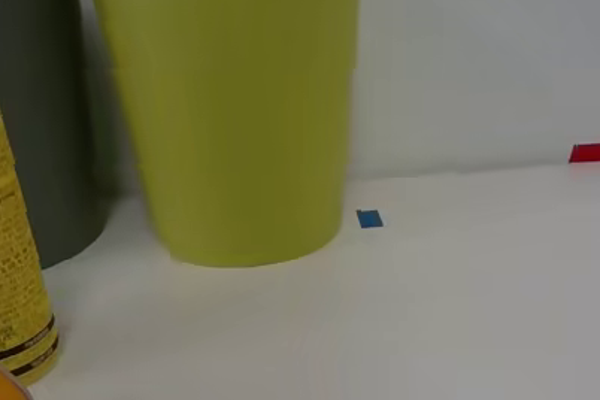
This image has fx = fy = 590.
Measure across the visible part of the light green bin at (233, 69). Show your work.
True span ≈ 16.3 cm
Edges: (122, 98), (351, 79)
Apparent span = sqrt((351 - 122)^2 + (98 - 79)^2) = 230 px
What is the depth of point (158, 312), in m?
0.389
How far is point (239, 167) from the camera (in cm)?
40.0
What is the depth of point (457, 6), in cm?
52.0
